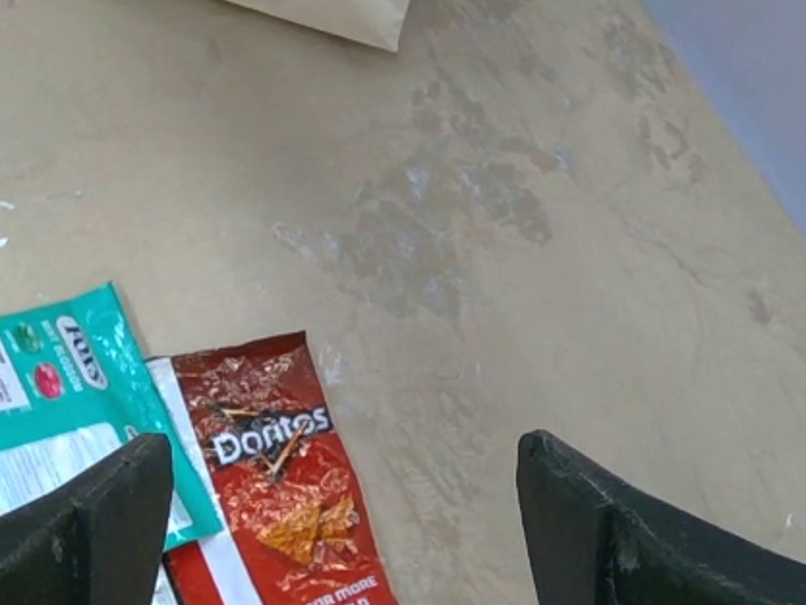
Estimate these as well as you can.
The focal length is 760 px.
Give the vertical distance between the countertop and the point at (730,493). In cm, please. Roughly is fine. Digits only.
0
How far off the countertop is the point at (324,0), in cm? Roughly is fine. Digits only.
4
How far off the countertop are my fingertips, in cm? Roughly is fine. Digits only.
24
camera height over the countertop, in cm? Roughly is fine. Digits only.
38
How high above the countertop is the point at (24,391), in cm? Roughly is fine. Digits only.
4
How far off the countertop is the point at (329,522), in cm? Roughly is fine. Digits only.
2
